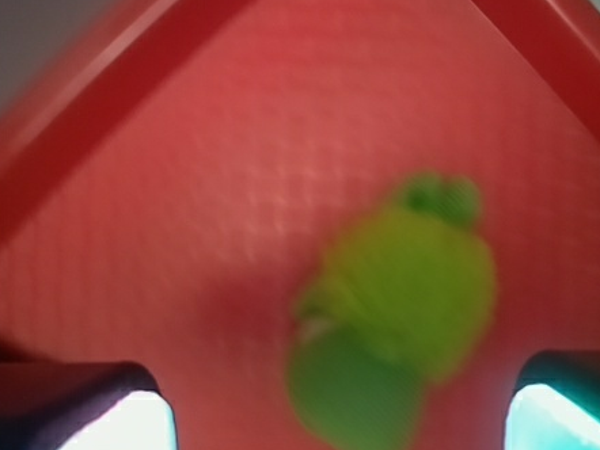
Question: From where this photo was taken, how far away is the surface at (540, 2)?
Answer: Depth: 11cm.

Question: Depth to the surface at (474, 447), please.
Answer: Depth: 13cm.

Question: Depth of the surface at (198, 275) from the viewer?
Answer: Roughly 13cm.

